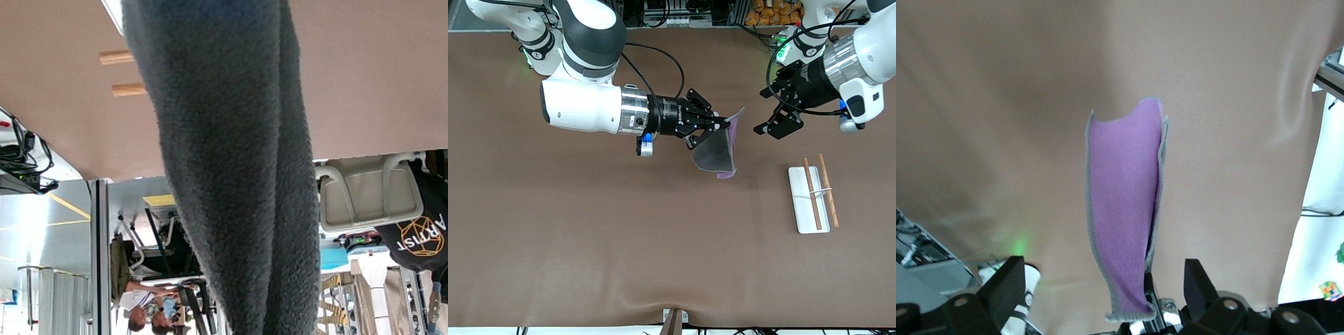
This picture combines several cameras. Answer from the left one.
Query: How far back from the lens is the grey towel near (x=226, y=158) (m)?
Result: Around 0.153 metres.
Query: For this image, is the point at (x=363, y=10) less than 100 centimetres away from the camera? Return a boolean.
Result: True
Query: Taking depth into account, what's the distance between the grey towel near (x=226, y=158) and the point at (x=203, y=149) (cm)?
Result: Around 0.9 centimetres.
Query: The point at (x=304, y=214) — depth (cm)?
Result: Around 16.2 centimetres.
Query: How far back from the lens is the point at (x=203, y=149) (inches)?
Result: Around 6.1 inches.
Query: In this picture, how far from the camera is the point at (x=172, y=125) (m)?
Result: Around 0.161 metres.
